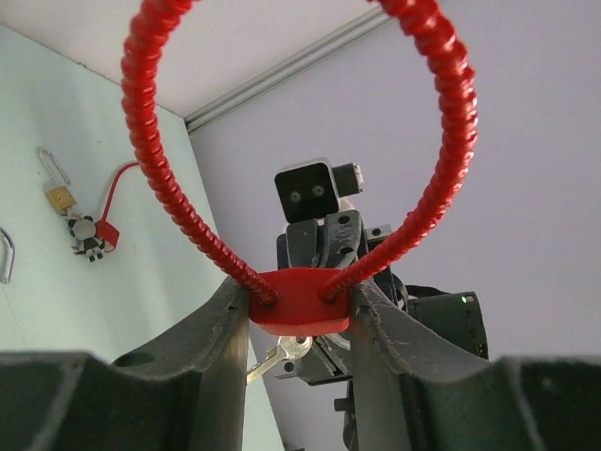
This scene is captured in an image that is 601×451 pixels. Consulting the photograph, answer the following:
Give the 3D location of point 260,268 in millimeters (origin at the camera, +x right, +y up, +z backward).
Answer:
(-82, -88, -885)

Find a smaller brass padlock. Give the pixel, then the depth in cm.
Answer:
[61, 195], 53.3 cm

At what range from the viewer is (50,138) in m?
0.57

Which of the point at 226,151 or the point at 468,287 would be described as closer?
the point at 468,287

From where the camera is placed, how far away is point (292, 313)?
13.2cm

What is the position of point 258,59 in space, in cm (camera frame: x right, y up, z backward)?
(-8.3, 33.0, -85.7)

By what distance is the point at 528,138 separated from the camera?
727mm

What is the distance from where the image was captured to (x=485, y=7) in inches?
30.66

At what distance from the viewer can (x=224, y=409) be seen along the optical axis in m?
0.09

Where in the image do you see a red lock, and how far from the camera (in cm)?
[298,297], 13.3 cm

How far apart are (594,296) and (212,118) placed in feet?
2.65

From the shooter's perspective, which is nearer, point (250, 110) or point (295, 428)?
point (295, 428)

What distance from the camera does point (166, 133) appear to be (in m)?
0.84

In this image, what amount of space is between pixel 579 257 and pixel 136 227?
2.293ft

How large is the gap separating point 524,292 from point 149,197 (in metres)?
0.64

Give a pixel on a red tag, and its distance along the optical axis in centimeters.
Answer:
(107, 233), 56.9 centimeters

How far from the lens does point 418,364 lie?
0.233ft

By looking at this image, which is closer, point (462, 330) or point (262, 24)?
point (462, 330)

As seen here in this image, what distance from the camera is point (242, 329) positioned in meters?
0.11

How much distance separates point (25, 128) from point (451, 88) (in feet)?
1.98
